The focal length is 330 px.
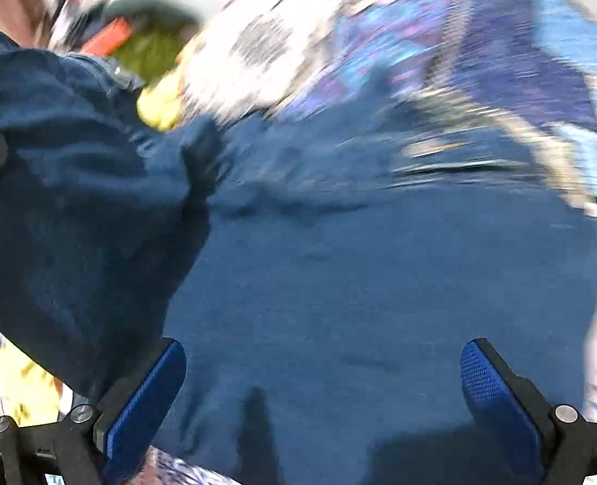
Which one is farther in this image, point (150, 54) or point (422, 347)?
point (150, 54)

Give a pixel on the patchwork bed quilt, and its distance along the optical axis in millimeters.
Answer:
[520,54], 295 millimeters

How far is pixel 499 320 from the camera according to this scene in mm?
146

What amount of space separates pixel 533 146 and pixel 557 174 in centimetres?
4.0

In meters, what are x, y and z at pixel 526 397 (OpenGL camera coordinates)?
(0.059, -0.041, -0.066)

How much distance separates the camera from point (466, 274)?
0.168 m

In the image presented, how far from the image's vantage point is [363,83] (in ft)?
1.153

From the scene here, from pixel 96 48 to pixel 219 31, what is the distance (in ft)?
3.435

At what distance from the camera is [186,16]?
1263mm

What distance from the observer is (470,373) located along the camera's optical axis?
0.316 feet

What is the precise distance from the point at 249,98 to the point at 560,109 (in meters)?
0.415

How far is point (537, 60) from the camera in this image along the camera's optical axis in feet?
0.961

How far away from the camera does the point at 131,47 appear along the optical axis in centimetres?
118.4

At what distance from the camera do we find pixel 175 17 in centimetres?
123.7

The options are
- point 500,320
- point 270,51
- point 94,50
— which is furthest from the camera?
point 94,50

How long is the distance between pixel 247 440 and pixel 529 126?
35.1 cm

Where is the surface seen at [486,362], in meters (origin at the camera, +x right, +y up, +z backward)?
(0.057, -0.037, -0.086)

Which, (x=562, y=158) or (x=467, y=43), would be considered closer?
(x=562, y=158)
